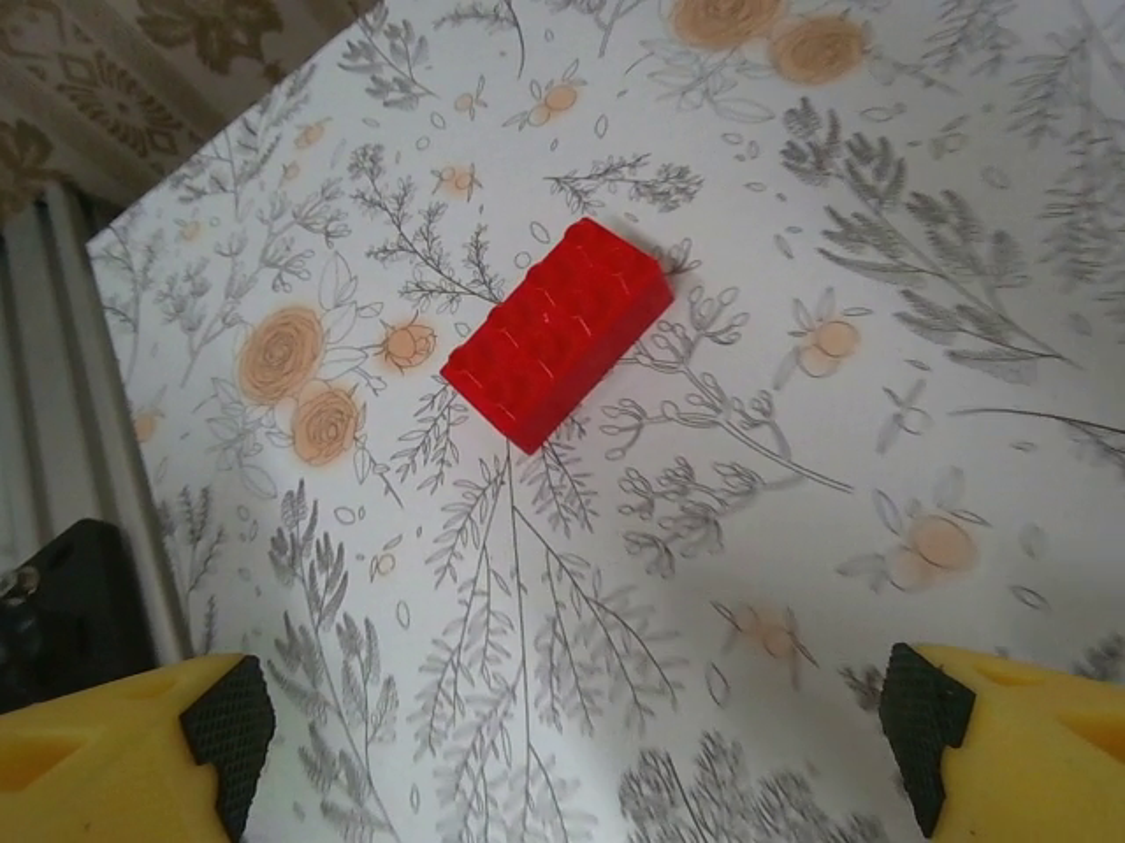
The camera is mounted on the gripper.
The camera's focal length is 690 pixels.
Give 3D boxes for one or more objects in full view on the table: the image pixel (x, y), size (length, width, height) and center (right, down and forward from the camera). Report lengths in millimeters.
- red toy brick: [579, 309], [62, 32, 22], [0, -24, 199] mm

